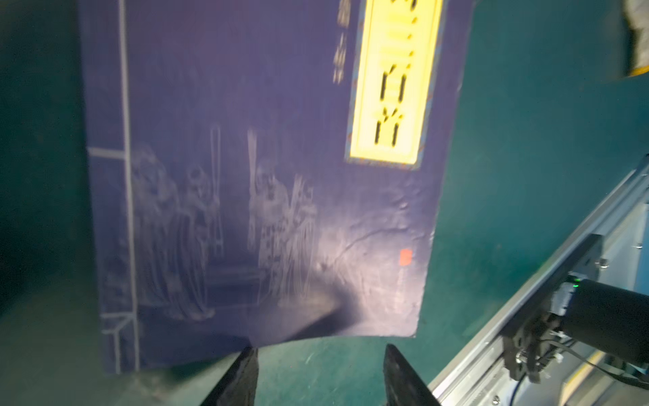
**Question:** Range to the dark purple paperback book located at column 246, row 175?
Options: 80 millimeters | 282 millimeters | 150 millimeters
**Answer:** 80 millimeters

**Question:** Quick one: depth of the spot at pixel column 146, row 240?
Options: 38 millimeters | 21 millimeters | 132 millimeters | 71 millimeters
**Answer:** 71 millimeters

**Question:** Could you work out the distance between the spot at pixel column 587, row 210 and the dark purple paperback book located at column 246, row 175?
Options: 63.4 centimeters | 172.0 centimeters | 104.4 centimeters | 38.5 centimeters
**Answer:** 38.5 centimeters

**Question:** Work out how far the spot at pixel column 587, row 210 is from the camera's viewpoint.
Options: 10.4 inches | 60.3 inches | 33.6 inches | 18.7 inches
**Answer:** 10.4 inches

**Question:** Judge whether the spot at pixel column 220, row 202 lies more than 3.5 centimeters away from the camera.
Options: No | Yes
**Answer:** Yes

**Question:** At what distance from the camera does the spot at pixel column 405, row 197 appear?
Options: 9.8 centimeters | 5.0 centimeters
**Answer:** 9.8 centimeters

